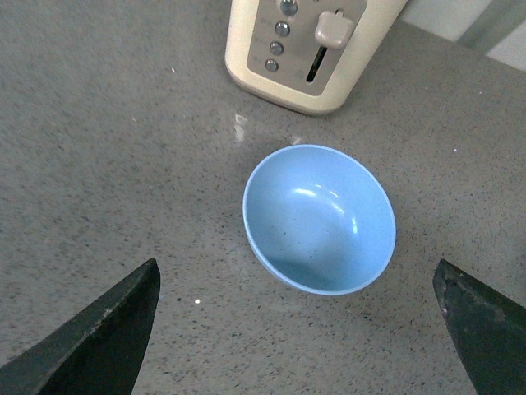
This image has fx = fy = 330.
Distance from the end of the fingers to the blue bowl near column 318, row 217, please. Use centimetres.
=> Looks like 23cm.
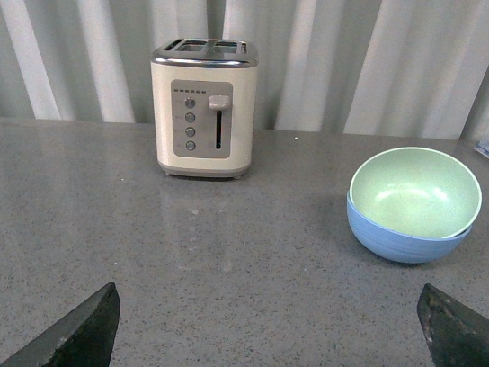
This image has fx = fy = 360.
Distance from the end of the fingers to the green bowl near column 416, row 191, please. Use centimetres.
=> Looks like 42cm.
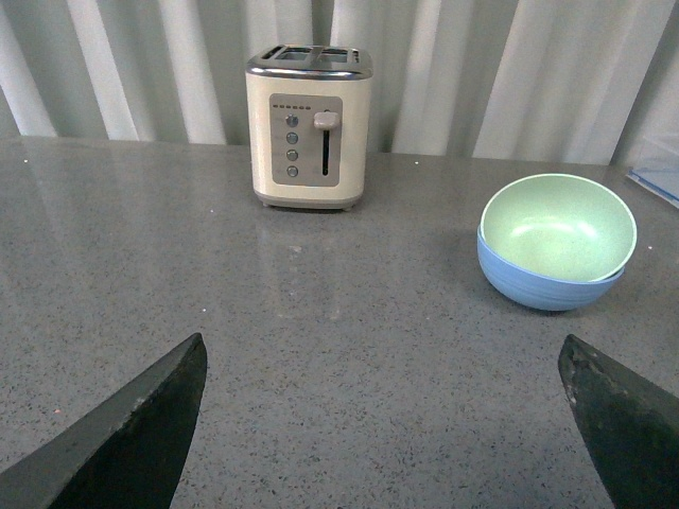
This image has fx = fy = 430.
Distance from the end of the fingers to the blue bowl near column 528, row 288, please. Use centimetres.
=> Looks like 31cm.
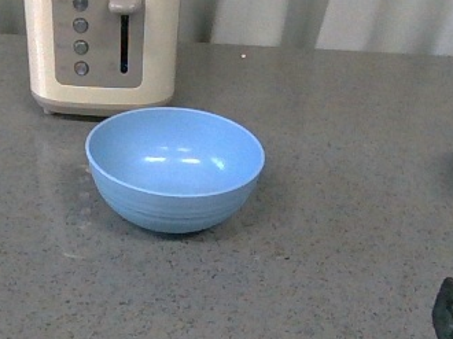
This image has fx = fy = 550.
Distance from the end of the fingers to the blue bowl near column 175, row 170, please. Use centimetres.
=> Looks like 37cm.
